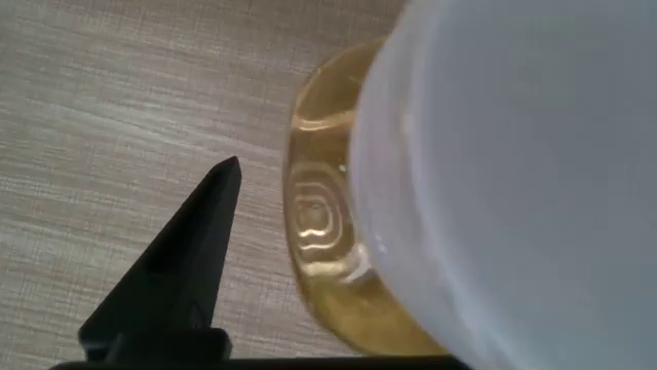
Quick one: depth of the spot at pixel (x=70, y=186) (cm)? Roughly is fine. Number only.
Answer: 18
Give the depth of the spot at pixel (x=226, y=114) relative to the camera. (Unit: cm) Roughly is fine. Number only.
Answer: 19
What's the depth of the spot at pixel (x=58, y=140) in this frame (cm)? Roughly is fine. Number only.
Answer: 18
